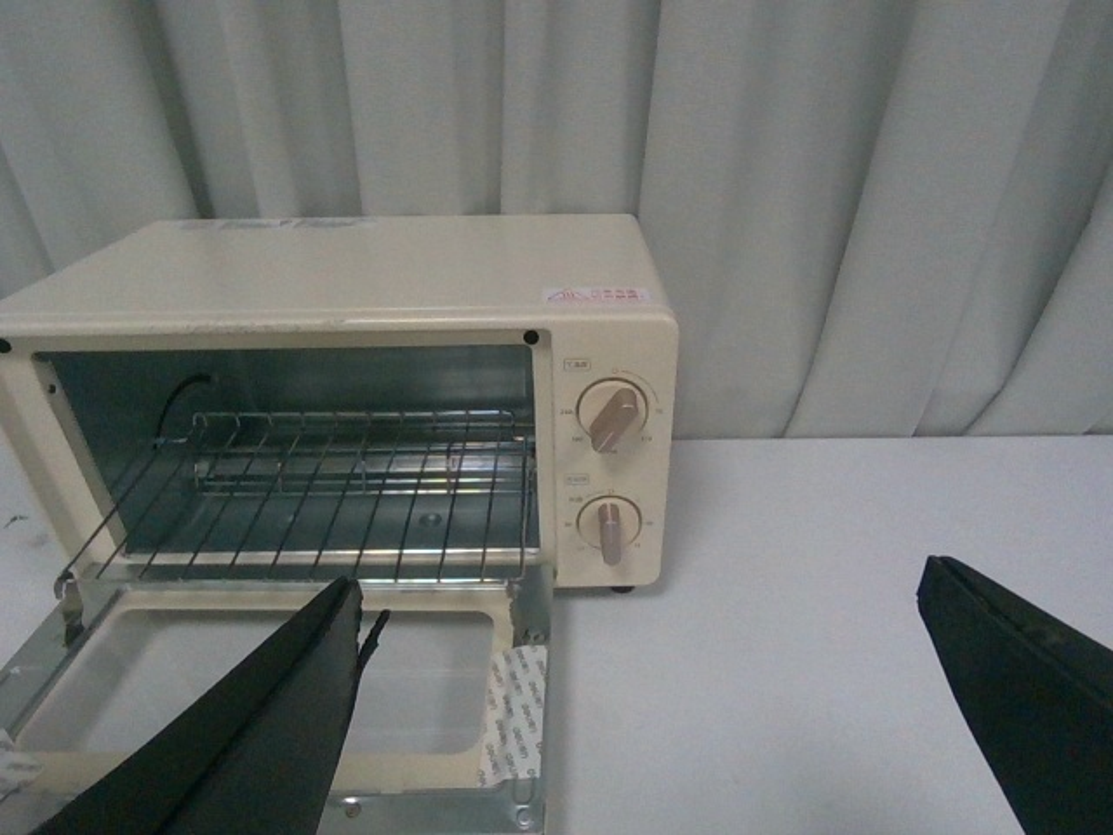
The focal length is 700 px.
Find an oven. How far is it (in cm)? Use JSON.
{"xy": [256, 413], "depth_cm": 54.2}
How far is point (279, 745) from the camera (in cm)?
7.6
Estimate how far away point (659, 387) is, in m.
0.353
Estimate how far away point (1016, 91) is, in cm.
43.3
